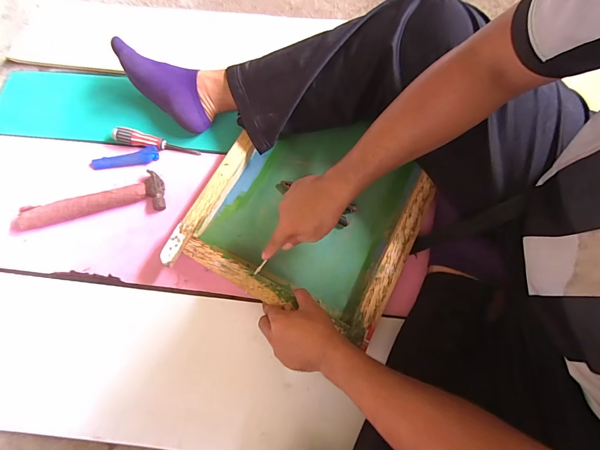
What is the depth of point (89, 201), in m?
0.599
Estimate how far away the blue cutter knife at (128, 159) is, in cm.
65.5
